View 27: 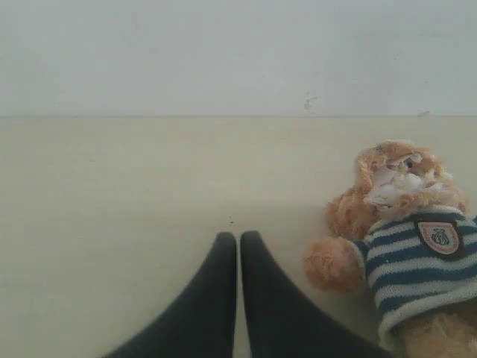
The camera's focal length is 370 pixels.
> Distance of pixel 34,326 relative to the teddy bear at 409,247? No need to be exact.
32 centimetres
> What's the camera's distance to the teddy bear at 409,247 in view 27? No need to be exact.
30 centimetres
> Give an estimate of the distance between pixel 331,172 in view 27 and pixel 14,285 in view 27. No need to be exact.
40 centimetres
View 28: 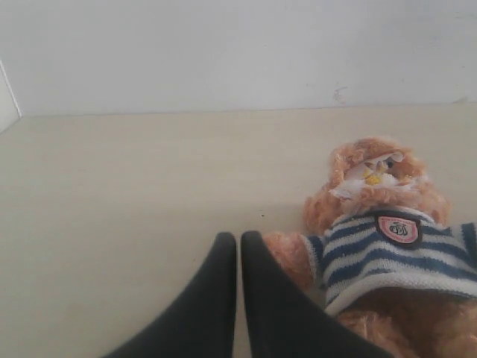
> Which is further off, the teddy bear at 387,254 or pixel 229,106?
pixel 229,106
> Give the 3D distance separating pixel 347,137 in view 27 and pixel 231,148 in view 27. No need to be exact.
20 centimetres
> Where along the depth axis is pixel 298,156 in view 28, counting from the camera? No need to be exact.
54 centimetres
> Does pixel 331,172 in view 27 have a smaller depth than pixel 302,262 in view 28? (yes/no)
no
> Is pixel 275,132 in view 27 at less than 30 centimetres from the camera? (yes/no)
no
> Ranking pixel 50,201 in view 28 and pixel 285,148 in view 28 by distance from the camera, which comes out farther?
pixel 285,148 in view 28
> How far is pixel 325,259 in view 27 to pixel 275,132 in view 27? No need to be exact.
36 centimetres
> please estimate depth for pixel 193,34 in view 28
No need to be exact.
61 centimetres
